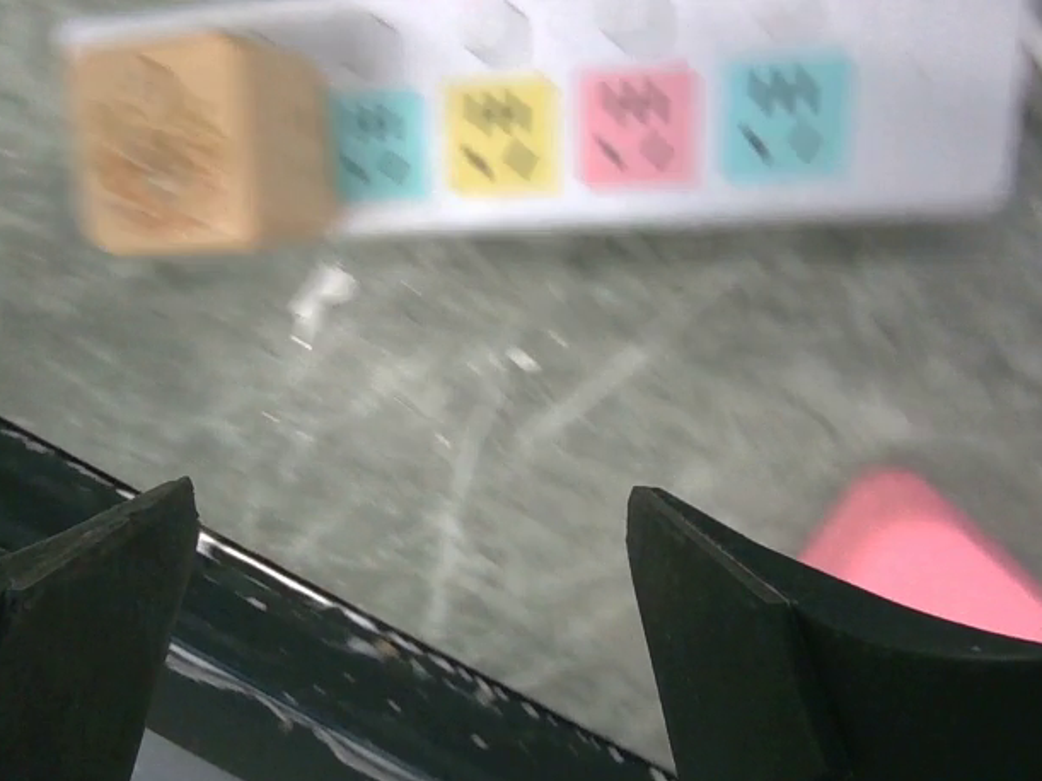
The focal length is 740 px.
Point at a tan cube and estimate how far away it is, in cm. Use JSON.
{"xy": [200, 106], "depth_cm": 19.2}
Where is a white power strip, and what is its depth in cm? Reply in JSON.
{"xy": [541, 115], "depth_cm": 22.9}
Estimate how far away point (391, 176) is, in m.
0.244
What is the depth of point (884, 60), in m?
0.205
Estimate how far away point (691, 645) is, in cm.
11.0
